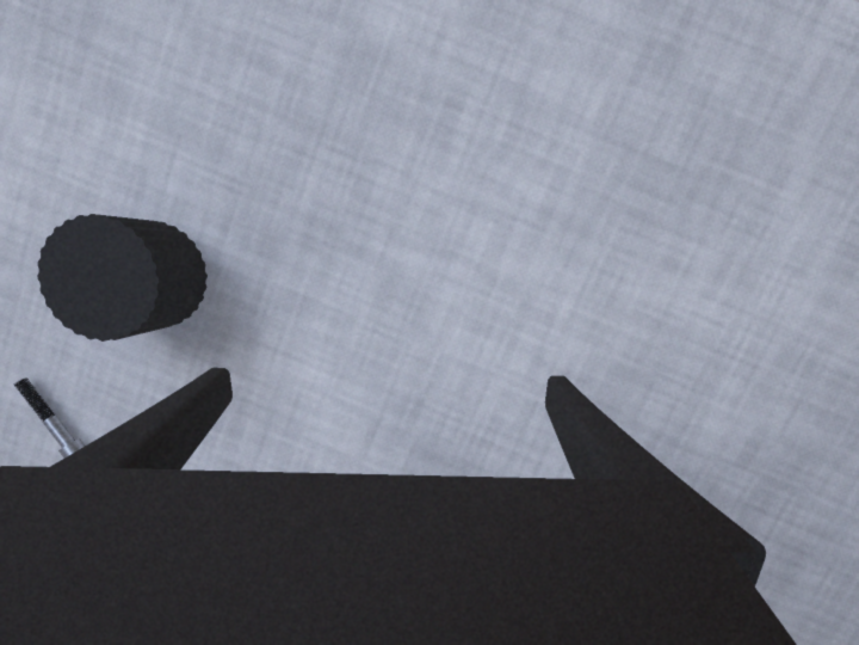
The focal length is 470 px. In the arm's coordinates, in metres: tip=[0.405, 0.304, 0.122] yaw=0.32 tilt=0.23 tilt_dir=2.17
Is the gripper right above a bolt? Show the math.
Bolt: pixel (48, 418)
Going straight down, the gripper lands at: (409, 350)
Offset right in the image ~ -0.138 m
Offset up in the image ~ -0.030 m
Image right, in the arm's axes = (cos(yaw), sin(yaw)) = (cos(0.32), sin(0.32)) = (0.949, 0.315)
Image up, in the arm's axes = (-sin(yaw), cos(yaw)) = (-0.315, 0.949)
Move = offset right * image right + offset up * image up = -0.138 * (0.949, 0.315) + (-0.030) * (-0.315, 0.949) = (-0.122, -0.072) m
New position = tip + move = (0.405, 0.304) + (-0.122, -0.072) = (0.283, 0.232) m
Length of the move = sqrt((-0.122)**2 + (-0.072)**2) = 0.142 m
Lined up (within 0.02 m)? 0.142 >= 0.02, so no
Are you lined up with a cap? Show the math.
Cap: pixel (119, 276)
Going straight down, the gripper lands at: (409, 350)
Offset right in the image ~ -0.088 m
Offset up in the image ~ 0.026 m
Image right, in the arm's axes = (cos(yaw), sin(yaw)) = (cos(0.32), sin(0.32)) = (0.949, 0.315)
Image up, in the arm's axes = (-sin(yaw), cos(yaw)) = (-0.315, 0.949)
Move = offset right * image right + offset up * image up = -0.088 * (0.949, 0.315) + 0.026 * (-0.315, 0.949) = (-0.092, -0.003) m
New position = tip + move = (0.405, 0.304) + (-0.092, -0.003) = (0.313, 0.301) m
Length of the move = sqrt((-0.092)**2 + (-0.003)**2) = 0.092 m
Lined up (within 0.02 m)? 0.092 >= 0.02, so no
